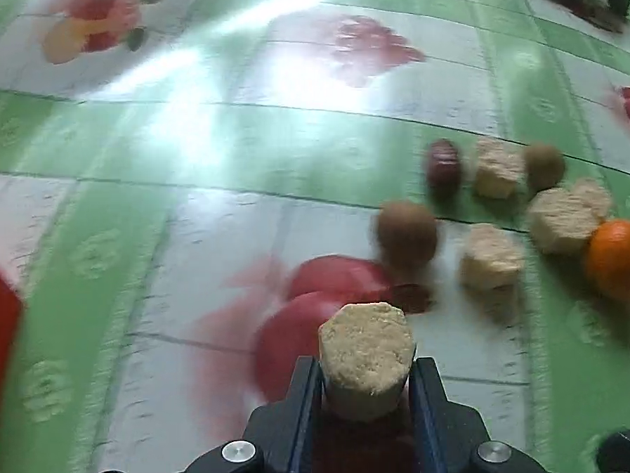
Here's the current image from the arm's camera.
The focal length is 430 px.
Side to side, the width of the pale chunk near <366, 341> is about 0.024 metres.
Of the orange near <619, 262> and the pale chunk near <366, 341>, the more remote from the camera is the orange.
